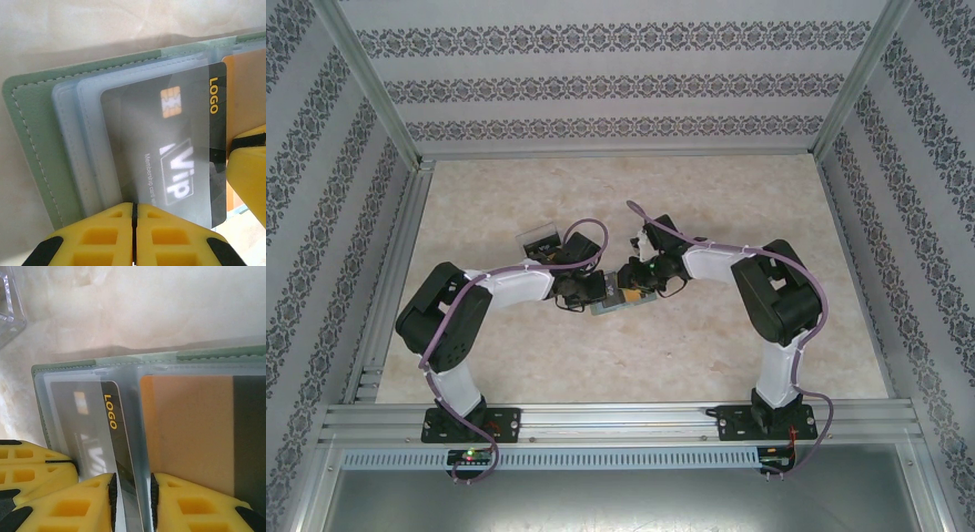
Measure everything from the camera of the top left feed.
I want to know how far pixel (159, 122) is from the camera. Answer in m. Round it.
roughly 0.08 m

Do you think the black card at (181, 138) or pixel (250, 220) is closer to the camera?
the black card at (181, 138)

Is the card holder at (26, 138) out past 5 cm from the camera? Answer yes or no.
yes

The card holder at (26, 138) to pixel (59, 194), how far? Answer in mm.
roughly 24 mm

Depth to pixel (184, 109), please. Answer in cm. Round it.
roughly 9 cm

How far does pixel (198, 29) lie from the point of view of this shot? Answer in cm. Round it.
roughly 10 cm

